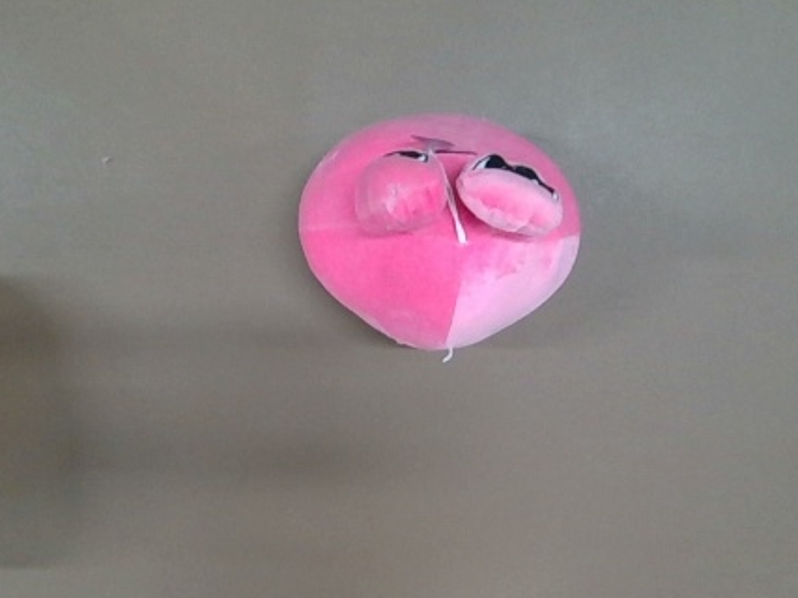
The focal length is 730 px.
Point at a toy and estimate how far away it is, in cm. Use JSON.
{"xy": [440, 232], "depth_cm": 40.5}
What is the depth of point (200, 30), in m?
0.53
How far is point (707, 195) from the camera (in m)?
0.54
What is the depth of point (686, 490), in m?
0.60
